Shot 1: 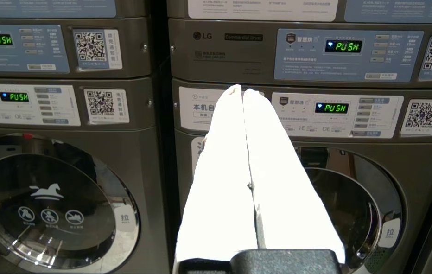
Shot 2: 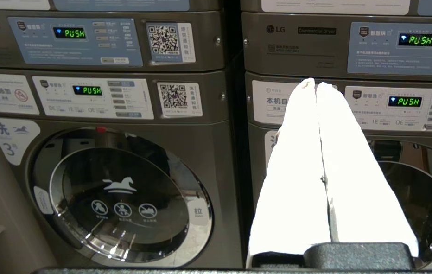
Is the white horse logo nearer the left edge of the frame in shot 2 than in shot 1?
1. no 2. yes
1
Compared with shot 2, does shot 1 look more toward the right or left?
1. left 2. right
2
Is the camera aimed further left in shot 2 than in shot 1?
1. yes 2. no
1
